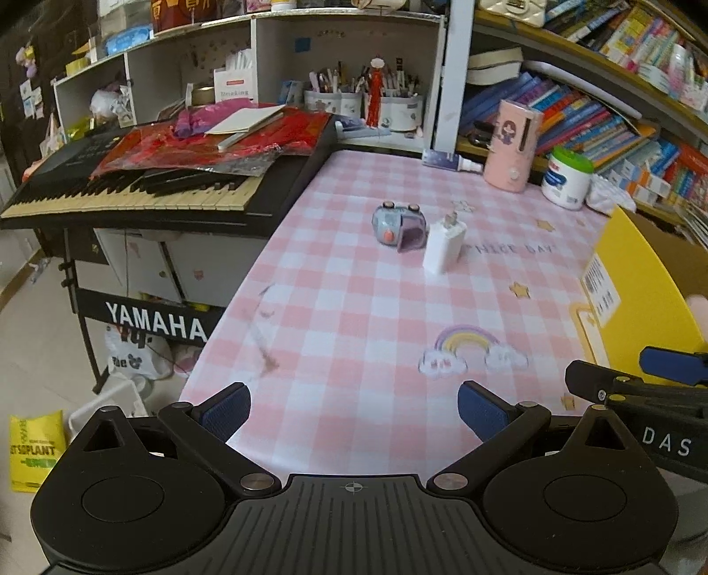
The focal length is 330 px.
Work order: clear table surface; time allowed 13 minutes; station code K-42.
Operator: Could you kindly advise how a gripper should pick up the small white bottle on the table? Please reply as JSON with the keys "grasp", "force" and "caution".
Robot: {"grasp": "close the fingers around the sides of the body", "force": "gentle", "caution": "keep it upright and avoid pressing the top"}
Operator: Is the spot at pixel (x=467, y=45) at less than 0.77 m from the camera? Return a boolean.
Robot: True
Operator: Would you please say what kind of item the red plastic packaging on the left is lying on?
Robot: A keyboard instrument
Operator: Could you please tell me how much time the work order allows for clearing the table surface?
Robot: The work order allows 13 minutes for clearing the table surface.
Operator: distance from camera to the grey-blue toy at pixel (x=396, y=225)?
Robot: 0.354 m.
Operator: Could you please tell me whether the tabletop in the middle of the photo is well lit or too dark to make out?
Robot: Well lit
